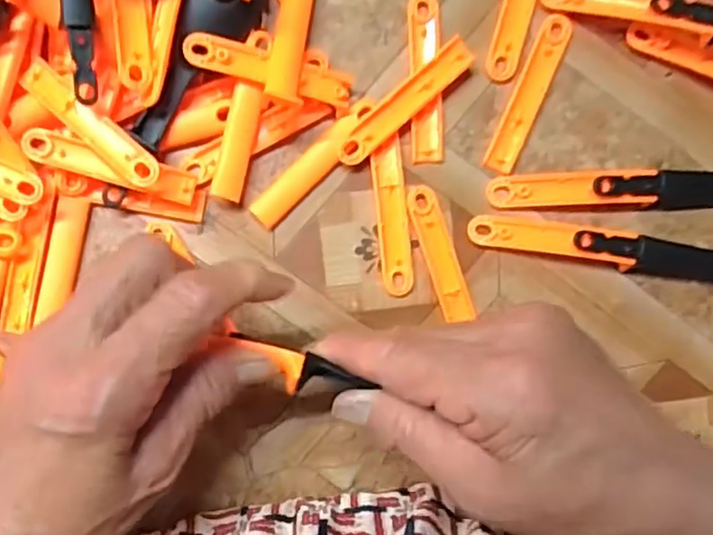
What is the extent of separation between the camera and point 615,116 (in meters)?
0.328

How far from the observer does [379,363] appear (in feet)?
0.727

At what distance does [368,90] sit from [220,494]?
20.4 centimetres

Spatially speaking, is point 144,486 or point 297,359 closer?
point 144,486

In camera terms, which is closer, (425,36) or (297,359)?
(297,359)

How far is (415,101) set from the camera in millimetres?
304

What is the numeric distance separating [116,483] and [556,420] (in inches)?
5.39

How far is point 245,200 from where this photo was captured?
30.1 cm

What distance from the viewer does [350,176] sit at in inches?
12.13

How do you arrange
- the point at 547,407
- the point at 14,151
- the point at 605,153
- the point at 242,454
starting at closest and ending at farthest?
the point at 547,407
the point at 14,151
the point at 242,454
the point at 605,153

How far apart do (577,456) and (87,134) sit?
22.7 cm

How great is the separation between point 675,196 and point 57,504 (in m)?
0.304

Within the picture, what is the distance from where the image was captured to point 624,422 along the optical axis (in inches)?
8.23

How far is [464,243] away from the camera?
12.43 inches

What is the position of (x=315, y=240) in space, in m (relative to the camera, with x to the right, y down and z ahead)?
(-0.021, -0.012, 0.306)

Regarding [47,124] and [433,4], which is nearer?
[47,124]

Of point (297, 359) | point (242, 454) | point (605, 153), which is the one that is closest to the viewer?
point (297, 359)

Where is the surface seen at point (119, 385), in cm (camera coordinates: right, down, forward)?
(-7.2, 3.6, 18.6)

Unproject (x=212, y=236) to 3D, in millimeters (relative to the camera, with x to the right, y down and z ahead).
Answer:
(-69, -14, 298)

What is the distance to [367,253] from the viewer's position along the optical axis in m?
0.309

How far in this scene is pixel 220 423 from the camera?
294 millimetres

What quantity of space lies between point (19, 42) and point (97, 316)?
14.6cm

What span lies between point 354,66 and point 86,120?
0.412ft
